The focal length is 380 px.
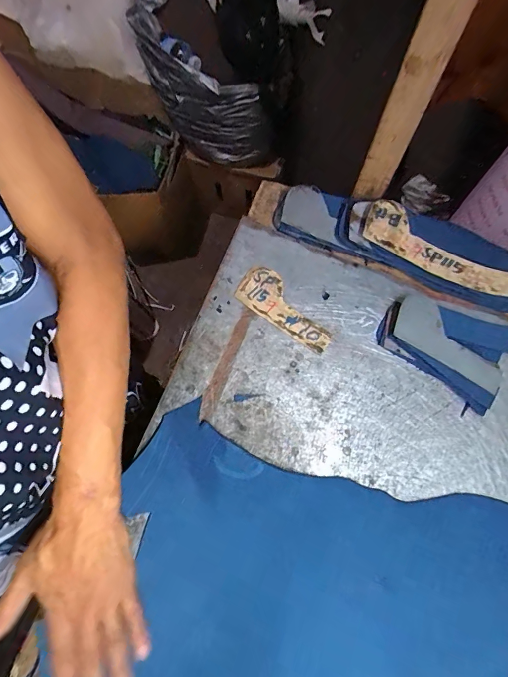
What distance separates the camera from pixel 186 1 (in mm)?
1123

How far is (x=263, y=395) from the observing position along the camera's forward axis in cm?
43.4

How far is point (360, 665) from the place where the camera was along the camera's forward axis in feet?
1.161

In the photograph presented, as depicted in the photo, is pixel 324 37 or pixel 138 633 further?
pixel 324 37

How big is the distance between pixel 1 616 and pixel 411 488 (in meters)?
0.399

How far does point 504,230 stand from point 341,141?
56.3 cm

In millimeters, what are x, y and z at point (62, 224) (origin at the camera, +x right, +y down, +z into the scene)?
(-137, -82, 273)

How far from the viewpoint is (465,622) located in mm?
362

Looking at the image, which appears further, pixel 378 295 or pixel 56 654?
pixel 378 295

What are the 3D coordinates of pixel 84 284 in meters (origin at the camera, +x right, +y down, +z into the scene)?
(-0.135, -0.043, 0.302)

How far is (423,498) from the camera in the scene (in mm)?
405

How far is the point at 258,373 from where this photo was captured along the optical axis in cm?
44.2

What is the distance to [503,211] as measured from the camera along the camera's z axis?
0.722 metres

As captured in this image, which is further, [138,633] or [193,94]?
[193,94]

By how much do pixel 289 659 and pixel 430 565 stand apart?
0.162 meters

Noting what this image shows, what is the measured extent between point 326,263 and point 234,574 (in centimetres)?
36.2

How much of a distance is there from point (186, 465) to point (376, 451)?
0.209 m

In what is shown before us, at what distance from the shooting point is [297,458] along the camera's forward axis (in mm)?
414

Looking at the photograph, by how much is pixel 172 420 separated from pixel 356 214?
0.325 m

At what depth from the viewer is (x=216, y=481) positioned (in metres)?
0.403

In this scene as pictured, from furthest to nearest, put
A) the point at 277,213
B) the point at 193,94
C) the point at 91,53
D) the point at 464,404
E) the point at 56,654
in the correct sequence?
1. the point at 91,53
2. the point at 193,94
3. the point at 277,213
4. the point at 464,404
5. the point at 56,654

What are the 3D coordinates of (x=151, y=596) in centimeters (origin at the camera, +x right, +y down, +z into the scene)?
(-9.8, 24.8, 36.6)

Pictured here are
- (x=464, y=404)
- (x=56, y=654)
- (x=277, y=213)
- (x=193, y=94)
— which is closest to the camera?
(x=56, y=654)
